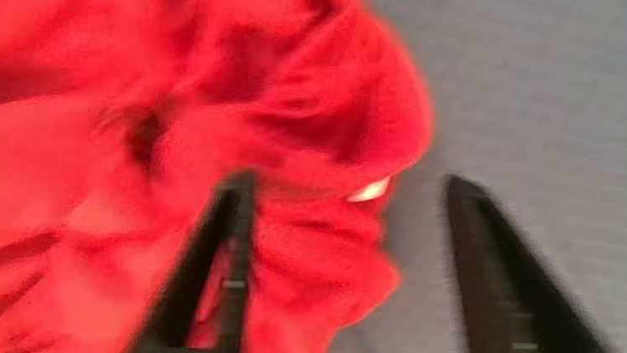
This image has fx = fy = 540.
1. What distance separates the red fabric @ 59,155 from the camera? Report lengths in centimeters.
Around 18.3 centimeters.
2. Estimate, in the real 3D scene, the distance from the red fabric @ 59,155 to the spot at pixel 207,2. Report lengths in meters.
The distance is about 0.072 meters.
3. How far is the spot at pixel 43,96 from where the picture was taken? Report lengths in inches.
Roughly 7.3 inches.
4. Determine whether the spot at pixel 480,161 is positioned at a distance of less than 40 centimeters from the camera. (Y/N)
Y.
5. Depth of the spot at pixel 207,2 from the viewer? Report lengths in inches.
Approximately 6.9 inches.
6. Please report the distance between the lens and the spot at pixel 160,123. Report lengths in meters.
Depth: 0.186 meters.
